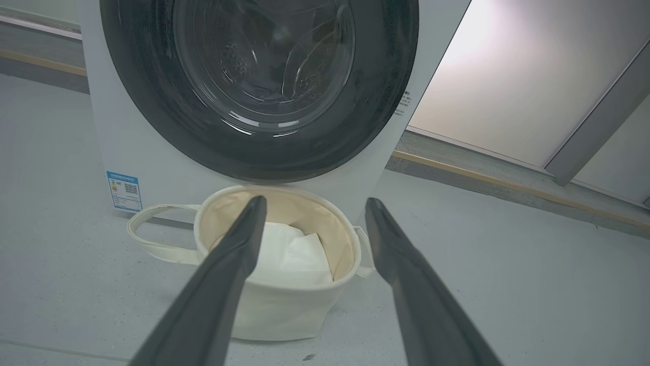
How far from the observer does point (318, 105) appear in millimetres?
486

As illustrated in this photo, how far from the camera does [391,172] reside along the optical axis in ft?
4.287

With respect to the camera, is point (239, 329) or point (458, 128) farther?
point (458, 128)

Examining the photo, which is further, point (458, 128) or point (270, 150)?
point (458, 128)

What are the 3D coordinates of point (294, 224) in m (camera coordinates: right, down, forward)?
(-0.074, 0.121, 0.636)

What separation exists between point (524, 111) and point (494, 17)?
60.2cm

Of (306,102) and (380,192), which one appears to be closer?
(306,102)

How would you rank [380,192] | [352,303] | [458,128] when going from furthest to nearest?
[458,128], [380,192], [352,303]

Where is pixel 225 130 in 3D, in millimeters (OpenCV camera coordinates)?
(-185, -87, 469)

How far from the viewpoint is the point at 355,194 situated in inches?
24.29

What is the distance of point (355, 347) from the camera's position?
0.548 metres

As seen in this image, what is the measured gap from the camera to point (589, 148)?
144.1cm

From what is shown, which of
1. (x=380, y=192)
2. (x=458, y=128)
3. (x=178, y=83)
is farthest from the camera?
(x=458, y=128)

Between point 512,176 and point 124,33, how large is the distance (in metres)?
1.800

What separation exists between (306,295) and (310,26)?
1.447 ft

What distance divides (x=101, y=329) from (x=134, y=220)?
8.69 inches

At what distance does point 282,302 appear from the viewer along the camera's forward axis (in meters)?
0.397

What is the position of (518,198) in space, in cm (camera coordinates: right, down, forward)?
(116.2, 12.9, 146.0)

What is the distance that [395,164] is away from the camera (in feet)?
4.383

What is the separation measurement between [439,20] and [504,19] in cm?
117.8

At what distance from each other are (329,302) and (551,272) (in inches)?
43.51

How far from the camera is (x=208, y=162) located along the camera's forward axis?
1.604ft

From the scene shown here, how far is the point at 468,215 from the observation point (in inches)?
46.45
